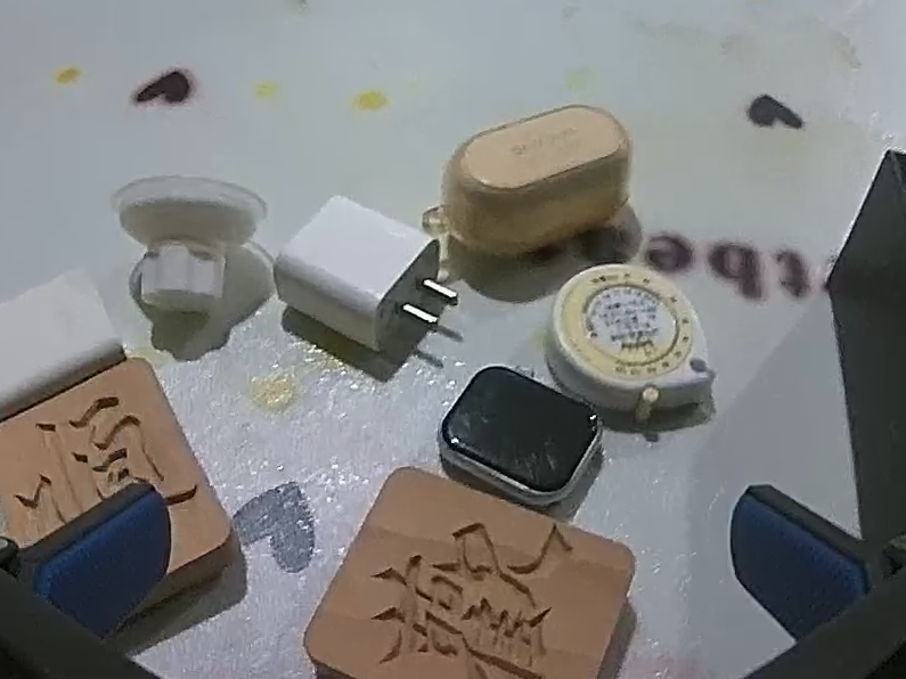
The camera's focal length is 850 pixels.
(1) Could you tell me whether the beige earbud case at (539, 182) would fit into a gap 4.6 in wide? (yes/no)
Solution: Yes.
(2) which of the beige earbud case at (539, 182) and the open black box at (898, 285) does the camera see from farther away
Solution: beige earbud case
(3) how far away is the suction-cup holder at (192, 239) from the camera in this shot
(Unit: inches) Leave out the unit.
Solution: 11.1
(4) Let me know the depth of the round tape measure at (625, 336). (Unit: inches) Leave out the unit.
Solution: 10.8
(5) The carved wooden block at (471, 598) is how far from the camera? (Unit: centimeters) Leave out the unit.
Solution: 21.5
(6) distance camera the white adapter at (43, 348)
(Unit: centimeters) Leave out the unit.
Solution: 25.6
